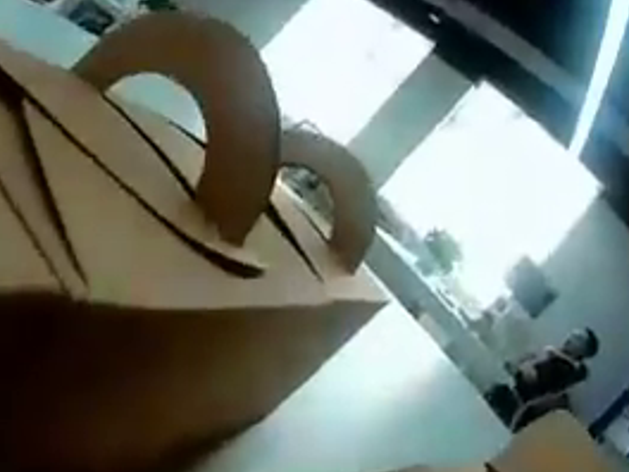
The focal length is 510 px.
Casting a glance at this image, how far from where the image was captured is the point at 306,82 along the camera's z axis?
201.74 inches

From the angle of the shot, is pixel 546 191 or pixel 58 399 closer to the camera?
pixel 58 399

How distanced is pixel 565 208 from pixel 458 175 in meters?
1.122

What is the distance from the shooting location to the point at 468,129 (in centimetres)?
474.2

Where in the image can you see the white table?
(406, 401)

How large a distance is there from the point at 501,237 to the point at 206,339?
4845 millimetres

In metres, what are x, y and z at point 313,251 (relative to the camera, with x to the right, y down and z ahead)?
(0.000, 0.005, 0.151)

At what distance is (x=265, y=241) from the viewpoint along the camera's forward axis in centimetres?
12.4

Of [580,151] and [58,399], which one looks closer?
[58,399]

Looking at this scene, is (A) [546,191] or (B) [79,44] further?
(A) [546,191]

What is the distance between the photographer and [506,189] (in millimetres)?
4614

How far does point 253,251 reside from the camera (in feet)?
0.357

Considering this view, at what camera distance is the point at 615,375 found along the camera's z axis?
407.1 centimetres

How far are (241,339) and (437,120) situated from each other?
499.0cm

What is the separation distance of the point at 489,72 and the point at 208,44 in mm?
5206

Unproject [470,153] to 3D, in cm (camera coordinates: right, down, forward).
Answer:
(153.8, -79.9, 472.1)

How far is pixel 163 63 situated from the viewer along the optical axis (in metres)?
0.100

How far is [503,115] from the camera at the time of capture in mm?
4671
